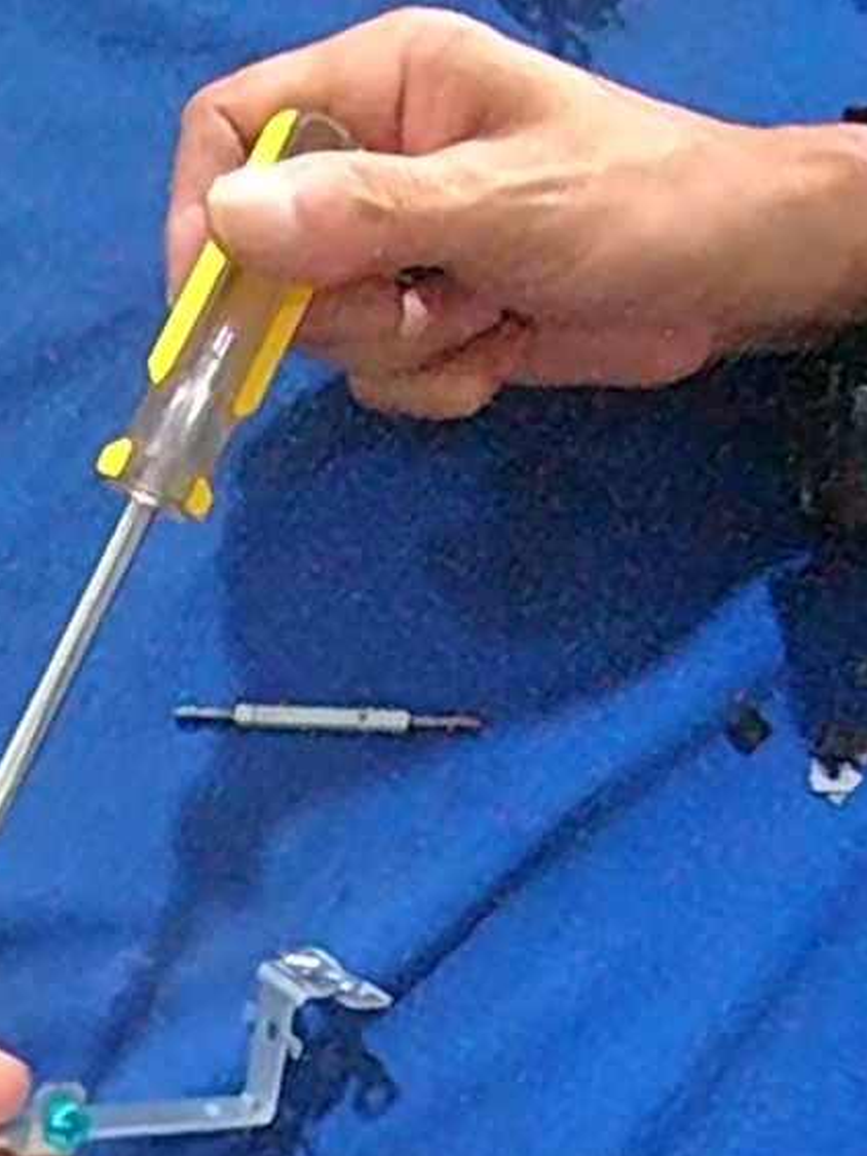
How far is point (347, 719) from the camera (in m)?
0.34
